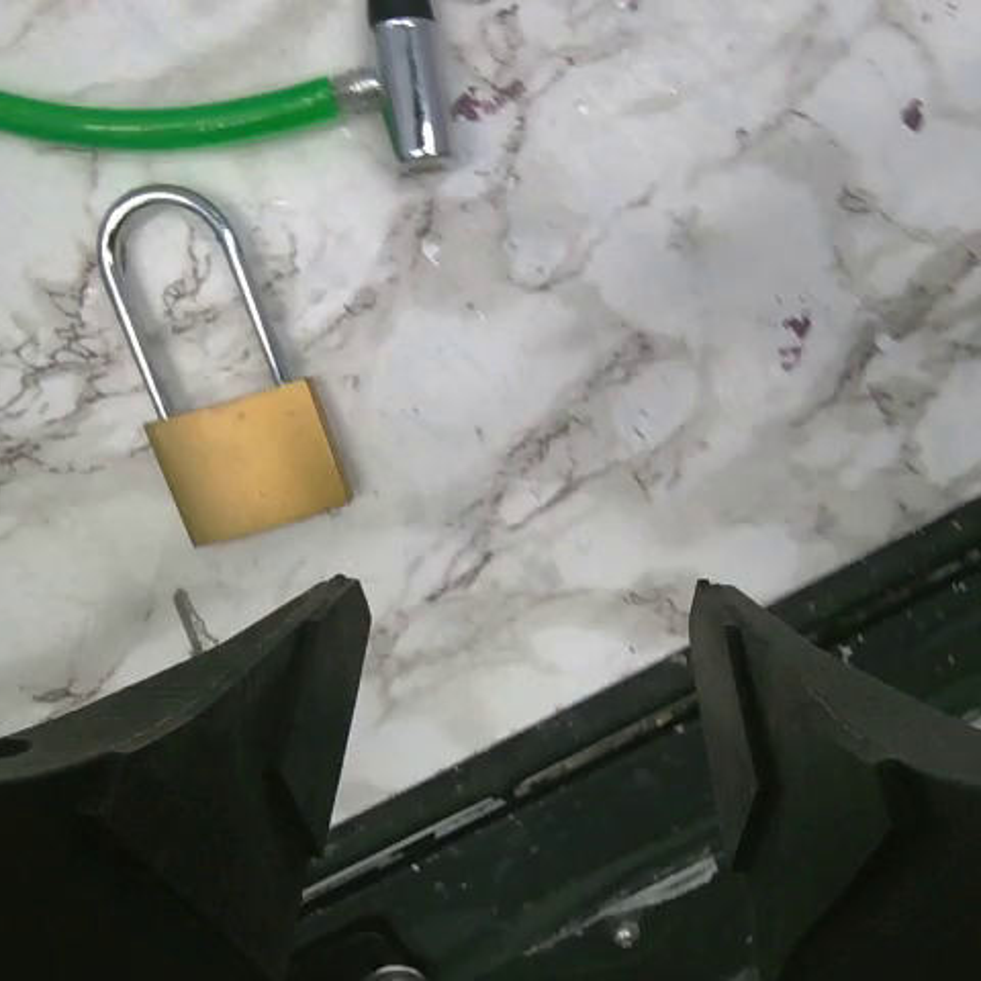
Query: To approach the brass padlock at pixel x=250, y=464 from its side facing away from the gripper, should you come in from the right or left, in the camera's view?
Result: Left
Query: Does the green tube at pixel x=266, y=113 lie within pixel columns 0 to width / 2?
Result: Yes
